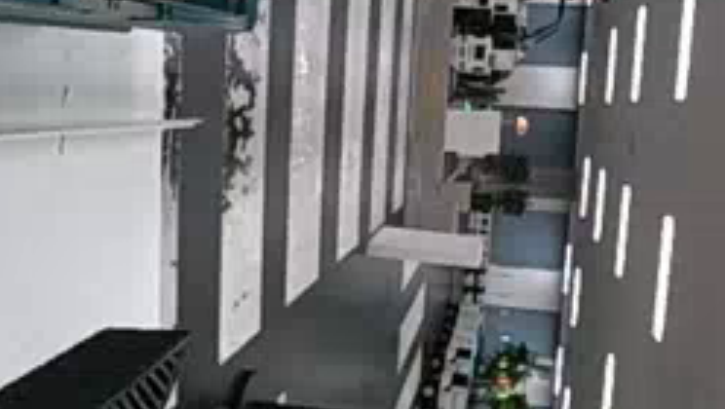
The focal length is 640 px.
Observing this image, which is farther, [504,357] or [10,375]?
[504,357]

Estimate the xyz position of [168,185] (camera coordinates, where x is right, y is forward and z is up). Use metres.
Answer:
(-0.617, 2.093, 0.064)

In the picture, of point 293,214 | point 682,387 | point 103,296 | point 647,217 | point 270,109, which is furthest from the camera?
point 647,217

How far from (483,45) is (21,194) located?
354.77 inches

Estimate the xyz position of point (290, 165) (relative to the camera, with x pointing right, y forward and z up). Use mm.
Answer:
(-349, 3198, 200)

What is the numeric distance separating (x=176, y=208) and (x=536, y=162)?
1301.2 cm

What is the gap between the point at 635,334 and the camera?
723.2 cm

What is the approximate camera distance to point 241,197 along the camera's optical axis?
2674mm

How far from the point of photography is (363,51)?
4.42 meters

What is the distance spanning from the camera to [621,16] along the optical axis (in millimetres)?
9368

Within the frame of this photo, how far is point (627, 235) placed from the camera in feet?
26.50

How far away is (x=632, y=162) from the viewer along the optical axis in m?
8.02

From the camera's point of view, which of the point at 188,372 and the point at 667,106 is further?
the point at 667,106

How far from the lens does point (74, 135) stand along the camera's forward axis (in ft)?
1.70

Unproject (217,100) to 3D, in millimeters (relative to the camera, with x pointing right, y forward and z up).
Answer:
(-529, 2378, 387)

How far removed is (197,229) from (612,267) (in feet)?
25.54

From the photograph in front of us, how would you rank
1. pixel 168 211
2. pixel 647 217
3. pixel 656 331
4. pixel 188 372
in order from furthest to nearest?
1. pixel 647 217
2. pixel 656 331
3. pixel 188 372
4. pixel 168 211

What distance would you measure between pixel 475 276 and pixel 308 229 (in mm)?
11759

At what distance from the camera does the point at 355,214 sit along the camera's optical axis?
4577 millimetres

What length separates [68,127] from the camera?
49.9 centimetres

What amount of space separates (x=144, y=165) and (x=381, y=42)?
4514mm

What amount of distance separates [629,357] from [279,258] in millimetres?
5741
